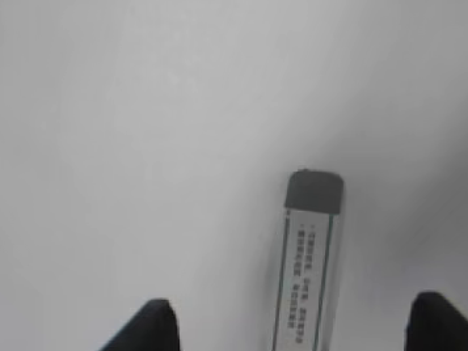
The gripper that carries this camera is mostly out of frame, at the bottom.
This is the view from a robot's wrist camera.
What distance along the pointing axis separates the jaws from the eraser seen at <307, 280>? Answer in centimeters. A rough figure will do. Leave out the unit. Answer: 6
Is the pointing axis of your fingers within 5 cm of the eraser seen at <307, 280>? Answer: yes
